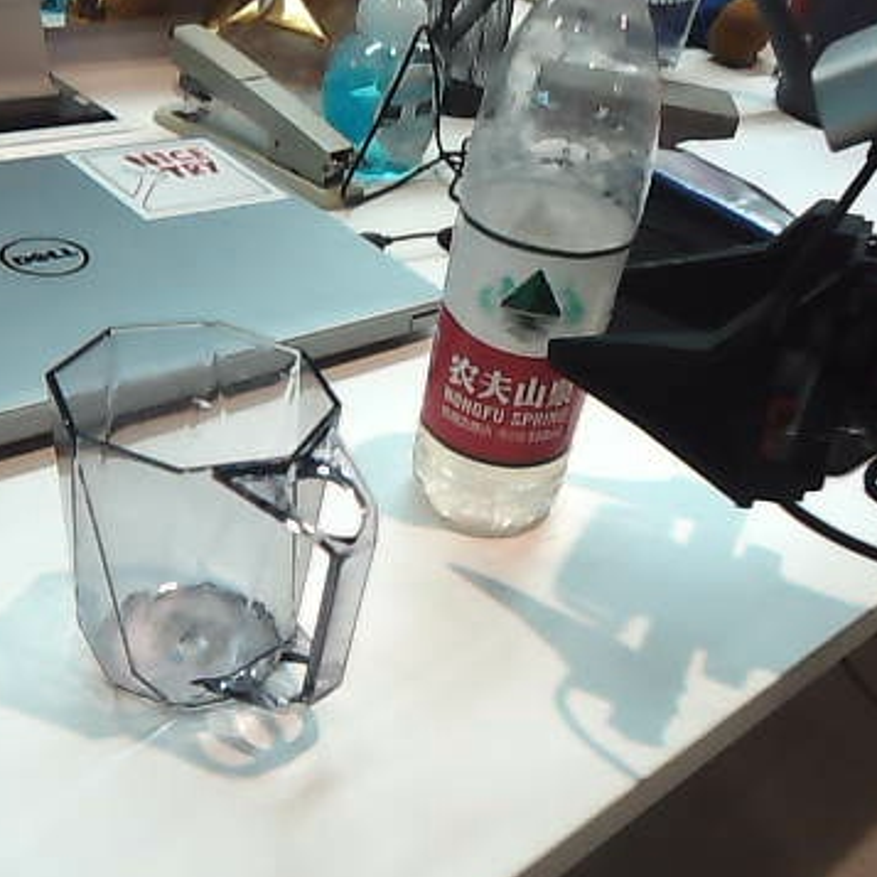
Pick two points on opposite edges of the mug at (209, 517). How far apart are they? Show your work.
Actual span ≈ 8.8 cm
Opposite edges: (70, 535), (372, 498)
Apparent span = √((372 − 70)² + (535 − 498)²) = 304 px
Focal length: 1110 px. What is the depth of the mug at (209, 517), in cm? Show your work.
Depth = focal length × actual span ÷ apparent span = 1110 × 8.8 ÷ 304 = 32.1 cm
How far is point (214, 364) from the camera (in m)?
0.353
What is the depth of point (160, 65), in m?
0.824
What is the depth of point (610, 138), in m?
0.363
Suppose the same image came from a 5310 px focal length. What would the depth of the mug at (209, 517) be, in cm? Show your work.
Depth = focal length × actual span ÷ apparent span = 5310 × 8.8 ÷ 304 = 153.7 cm
